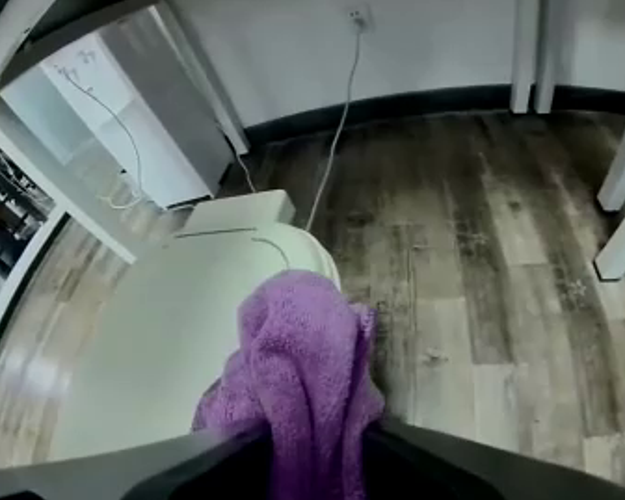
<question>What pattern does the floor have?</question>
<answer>The floor has a plank pattern with light and dark wood-grain streaks.</answer>
<question>How far away does the cloth at (305, 387) sit from the point where this was shot?</question>
<answer>The depth is 88 millimetres.</answer>
<question>From where the camera stands, is the surface at (426, 231) or the surface at (192, 110) closer?</question>
<answer>It's the surface at (426, 231).</answer>
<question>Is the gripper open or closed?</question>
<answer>The gripper is closed on what it is holding.</answer>
<question>Which of the surface at (248, 158) and the surface at (492, 409) is the camera farther from?</question>
<answer>The surface at (248, 158), by depth.</answer>
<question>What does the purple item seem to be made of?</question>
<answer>Soft, fluffy fabric</answer>
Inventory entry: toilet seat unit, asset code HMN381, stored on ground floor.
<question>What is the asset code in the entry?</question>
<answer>The asset code is HMN381.</answer>
<question>the depth at the spot at (164, 342)?</question>
<answer>Maybe 168 millimetres.</answer>
